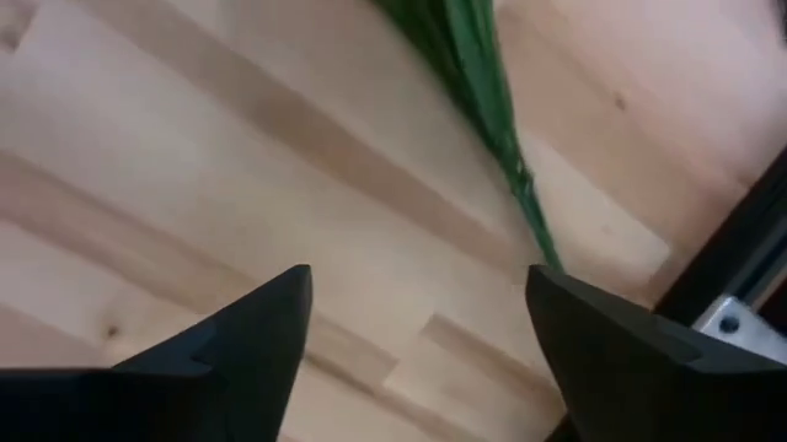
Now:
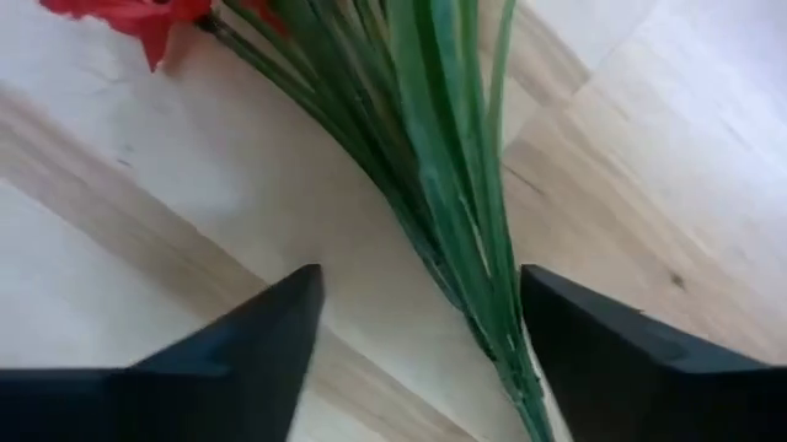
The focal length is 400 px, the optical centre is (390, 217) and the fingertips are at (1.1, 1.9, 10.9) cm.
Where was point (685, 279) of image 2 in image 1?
[626, 101]
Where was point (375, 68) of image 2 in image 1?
out of view
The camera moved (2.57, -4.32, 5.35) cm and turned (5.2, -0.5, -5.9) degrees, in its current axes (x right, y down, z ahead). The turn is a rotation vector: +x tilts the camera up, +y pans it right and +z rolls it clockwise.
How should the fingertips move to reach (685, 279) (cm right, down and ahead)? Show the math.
Same point in image 1: (626, 101)
Lens distortion: small
Without the rotation = (626, 101) rotated by (-5.2, 0.5, 5.9) degrees = (635, 163)
Parallax in y = 163 - 279 = -116 px
Pixels from centre = 163 - 217 = -54 px
Depth = (focal length × move down - pixels from centre × move ahead) / parallax = (400 × (-4.32) - (-54) × 5.35) / (-116) = (-1728 - (-288.9)) / (-116) = -1439.1 / (-116) = 12.4 cm
Right of the camera ≈ 9.3 cm
Down from the camera ≈ 2.0 cm
From the fingertips = (right, down, depth) - fingertips = (9.3, 2.0, 12.4) - (1.1, 1.9, 10.9) = (8.2, 0.1, 1.5) cm
Between the fingers? no
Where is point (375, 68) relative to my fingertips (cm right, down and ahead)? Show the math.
Same point in image 1: out of view, so can't triangulate
Depth by eye ≈ 9.4 cm
Right of the camera = (x - centre x) × depth / focal length = (375 - 390) × 9.4 / 400 = -0.4 cm
Down from the camera = (y - centre y) × depth / focal length = (68 - 217) × 9.4 / 400 = -3.5 cm
From the fingertips = (right, down, depth) - fingertips = (-0.4, -3.5, 9.4) - (1.1, 1.9, 10.9) = (-1.5, -5.4, -1.5) cm
Between the fingers? no
